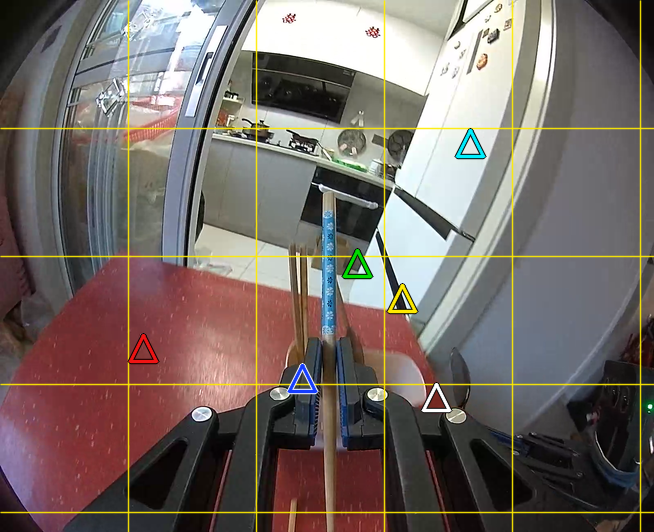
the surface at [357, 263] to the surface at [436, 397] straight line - 172 centimeters
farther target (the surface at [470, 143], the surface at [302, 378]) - the surface at [470, 143]
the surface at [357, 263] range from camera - 210 centimeters
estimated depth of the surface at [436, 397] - 41 centimeters
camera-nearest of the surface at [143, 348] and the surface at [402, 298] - the surface at [143, 348]
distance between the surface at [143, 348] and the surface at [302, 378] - 36 centimeters
